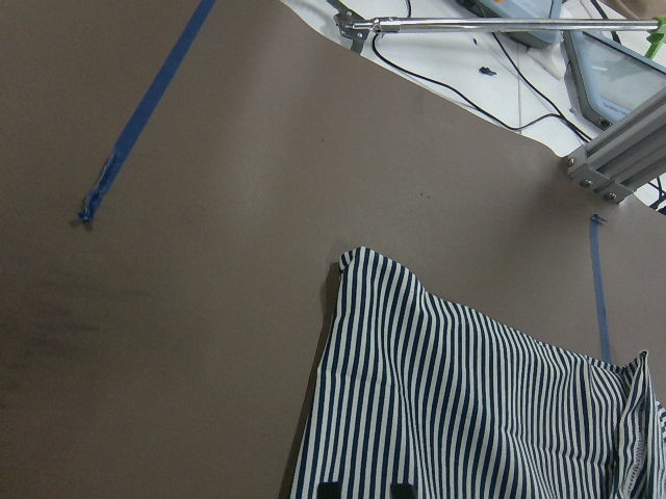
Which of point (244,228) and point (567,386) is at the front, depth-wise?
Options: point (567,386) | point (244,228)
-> point (244,228)
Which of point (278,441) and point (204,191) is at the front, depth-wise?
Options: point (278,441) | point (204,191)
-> point (278,441)
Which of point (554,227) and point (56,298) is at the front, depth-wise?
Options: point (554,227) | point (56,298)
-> point (56,298)
